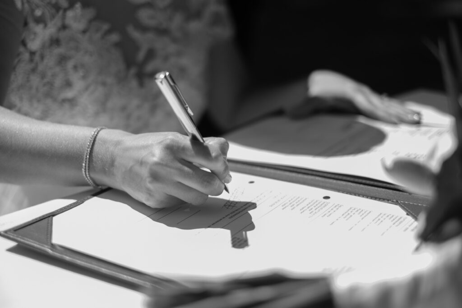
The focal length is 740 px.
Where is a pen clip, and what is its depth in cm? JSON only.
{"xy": [178, 94], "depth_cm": 61.3}
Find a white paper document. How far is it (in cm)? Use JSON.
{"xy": [241, 231], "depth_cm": 59.9}
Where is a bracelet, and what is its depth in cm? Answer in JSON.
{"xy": [88, 158], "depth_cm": 67.7}
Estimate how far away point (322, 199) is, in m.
0.65
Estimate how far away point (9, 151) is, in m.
0.68
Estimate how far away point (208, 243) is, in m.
0.58
